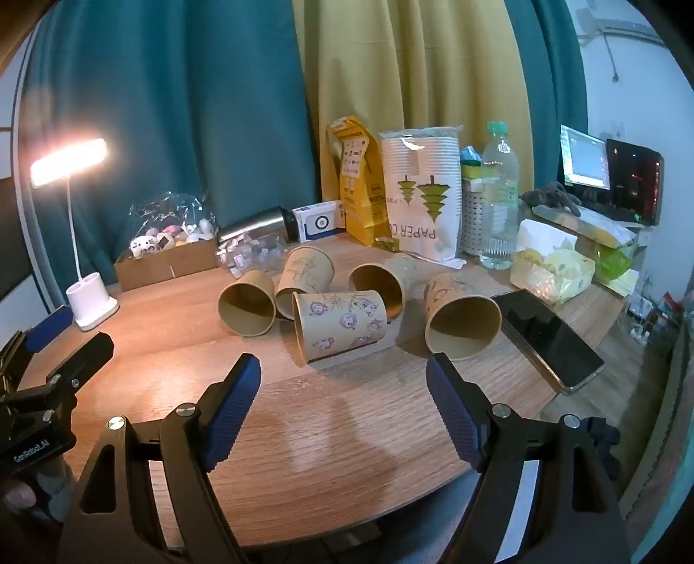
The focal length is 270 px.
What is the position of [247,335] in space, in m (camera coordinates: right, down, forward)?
(-0.116, 0.061, 0.303)

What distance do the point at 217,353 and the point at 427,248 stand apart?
354 mm

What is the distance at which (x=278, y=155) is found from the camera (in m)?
0.531

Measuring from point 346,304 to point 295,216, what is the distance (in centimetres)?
38.1

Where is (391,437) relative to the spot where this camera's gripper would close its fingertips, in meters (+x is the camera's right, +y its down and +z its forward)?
(0.034, 0.079, 0.048)

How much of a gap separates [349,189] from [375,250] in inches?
5.55

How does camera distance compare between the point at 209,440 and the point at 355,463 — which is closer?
the point at 209,440

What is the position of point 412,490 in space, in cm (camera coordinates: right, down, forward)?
(4.5, 13.7, 13.5)

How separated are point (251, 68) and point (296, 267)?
0.462 metres

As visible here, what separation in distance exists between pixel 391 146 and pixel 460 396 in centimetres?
43.0

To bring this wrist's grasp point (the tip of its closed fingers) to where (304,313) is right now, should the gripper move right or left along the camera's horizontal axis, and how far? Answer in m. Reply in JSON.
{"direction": "left", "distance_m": 0.035}

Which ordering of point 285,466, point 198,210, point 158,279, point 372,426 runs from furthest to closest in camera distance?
1. point 198,210
2. point 158,279
3. point 372,426
4. point 285,466

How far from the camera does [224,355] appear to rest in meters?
0.276

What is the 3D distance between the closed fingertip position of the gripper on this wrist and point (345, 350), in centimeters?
14.5

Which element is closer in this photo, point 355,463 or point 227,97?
point 355,463

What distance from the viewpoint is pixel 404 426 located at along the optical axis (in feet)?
0.605

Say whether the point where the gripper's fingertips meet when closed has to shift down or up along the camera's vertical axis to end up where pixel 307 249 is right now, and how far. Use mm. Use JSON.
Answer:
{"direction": "up", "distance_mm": 83}

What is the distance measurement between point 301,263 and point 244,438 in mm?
216

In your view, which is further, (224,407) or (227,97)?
(227,97)

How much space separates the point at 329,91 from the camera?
46.4 centimetres

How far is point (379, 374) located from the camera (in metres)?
0.238

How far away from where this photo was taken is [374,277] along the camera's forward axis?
0.997 feet

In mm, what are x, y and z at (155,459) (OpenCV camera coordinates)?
(-62, 57, 56)

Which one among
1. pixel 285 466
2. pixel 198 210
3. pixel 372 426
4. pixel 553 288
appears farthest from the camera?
pixel 198 210

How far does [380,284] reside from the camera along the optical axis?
31.1 centimetres

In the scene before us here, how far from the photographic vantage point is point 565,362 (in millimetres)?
188

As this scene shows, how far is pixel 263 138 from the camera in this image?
19.51 inches
